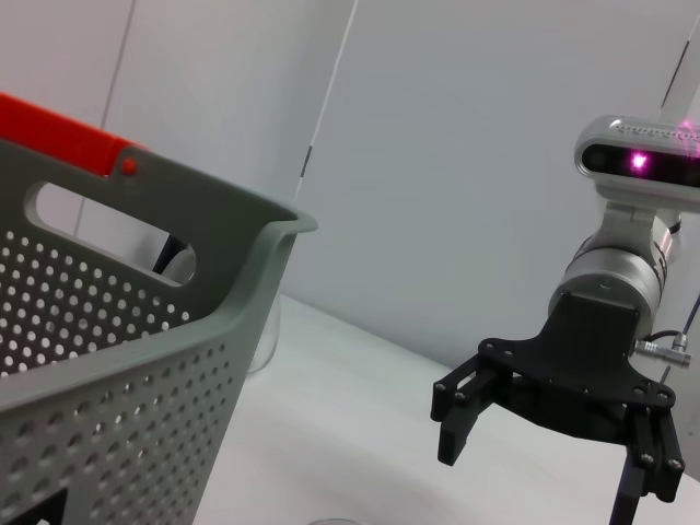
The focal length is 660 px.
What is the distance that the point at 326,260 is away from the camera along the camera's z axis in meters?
0.90

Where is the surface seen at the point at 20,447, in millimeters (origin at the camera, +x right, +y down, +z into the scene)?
(-80, 45, 167)

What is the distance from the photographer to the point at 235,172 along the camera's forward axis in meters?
0.78

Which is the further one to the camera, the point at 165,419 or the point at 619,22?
the point at 619,22

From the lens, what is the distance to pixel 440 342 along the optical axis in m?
0.87

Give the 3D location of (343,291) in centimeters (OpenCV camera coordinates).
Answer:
(0.2, 3.4, 89.7)

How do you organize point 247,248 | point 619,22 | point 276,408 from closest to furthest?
1. point 247,248
2. point 276,408
3. point 619,22

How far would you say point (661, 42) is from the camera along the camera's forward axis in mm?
774

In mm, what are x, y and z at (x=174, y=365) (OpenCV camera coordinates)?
(-58, 34, 229)

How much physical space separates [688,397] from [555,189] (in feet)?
2.84

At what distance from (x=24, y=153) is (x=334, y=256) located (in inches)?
21.55

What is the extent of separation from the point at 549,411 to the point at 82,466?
0.890ft

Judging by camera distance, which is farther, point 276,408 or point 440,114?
point 440,114

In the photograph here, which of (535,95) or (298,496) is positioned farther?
(535,95)

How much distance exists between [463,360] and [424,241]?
162 mm

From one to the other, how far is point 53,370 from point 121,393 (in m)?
0.04

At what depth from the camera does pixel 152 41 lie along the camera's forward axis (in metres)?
0.58

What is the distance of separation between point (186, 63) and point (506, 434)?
47.9 cm

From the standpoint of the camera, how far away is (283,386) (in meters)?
0.60

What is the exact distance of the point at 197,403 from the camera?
26.2 centimetres

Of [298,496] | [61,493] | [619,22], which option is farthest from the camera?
[619,22]

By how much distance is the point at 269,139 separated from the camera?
0.83 meters

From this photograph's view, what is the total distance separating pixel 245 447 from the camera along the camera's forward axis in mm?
477
